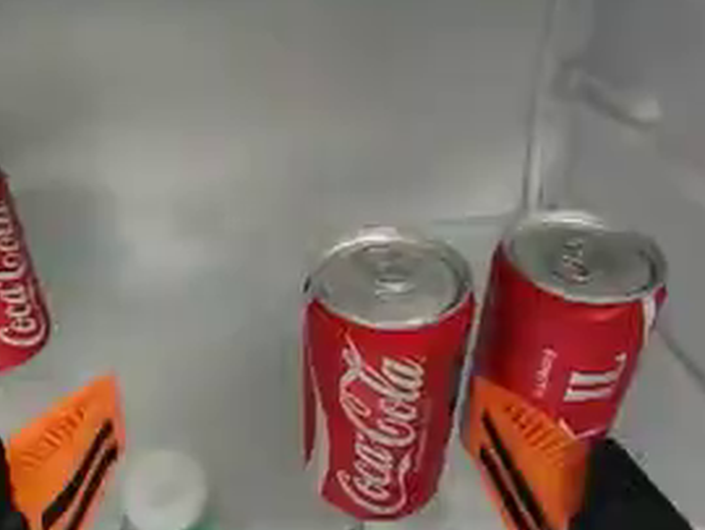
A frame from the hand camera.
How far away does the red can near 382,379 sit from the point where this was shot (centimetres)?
The camera is 19.9 centimetres from the red can near 382,379.

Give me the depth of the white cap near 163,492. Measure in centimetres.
29.2 centimetres or so.

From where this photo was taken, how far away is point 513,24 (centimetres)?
Its depth is about 39.9 centimetres.

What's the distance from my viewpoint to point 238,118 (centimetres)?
Looks like 39.8 centimetres.

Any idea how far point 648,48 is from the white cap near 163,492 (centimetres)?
It comes to 33.4 centimetres.

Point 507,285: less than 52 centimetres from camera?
Yes

